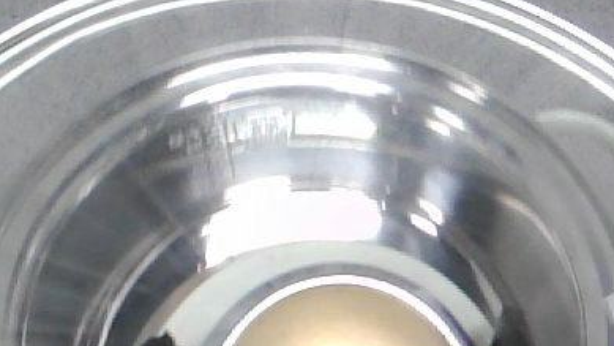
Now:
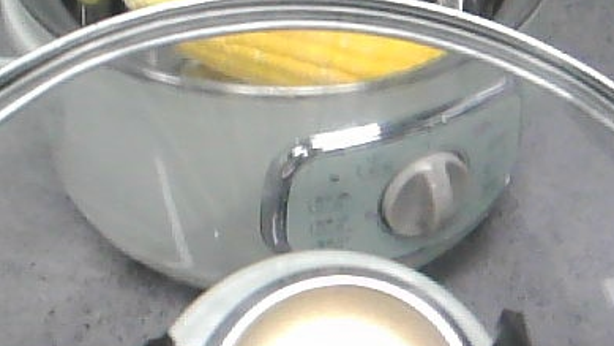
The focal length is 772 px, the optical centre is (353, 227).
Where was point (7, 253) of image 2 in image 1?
out of view
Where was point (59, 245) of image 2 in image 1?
out of view
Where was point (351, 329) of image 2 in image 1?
moved
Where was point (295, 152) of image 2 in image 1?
out of view
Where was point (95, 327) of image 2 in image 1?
out of view
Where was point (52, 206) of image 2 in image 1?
out of view
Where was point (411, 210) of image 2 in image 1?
out of view
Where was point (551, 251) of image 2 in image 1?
out of view
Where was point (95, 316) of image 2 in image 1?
out of view
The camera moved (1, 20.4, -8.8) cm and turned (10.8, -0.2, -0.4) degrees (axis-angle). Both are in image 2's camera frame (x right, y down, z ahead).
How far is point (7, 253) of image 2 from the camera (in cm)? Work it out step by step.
Match in image 1: out of view, so can't triangulate
Depth by eye ≈ 39.3 cm
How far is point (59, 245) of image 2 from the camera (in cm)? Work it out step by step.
Match in image 1: out of view, so can't triangulate
Depth by eye ≈ 39.8 cm
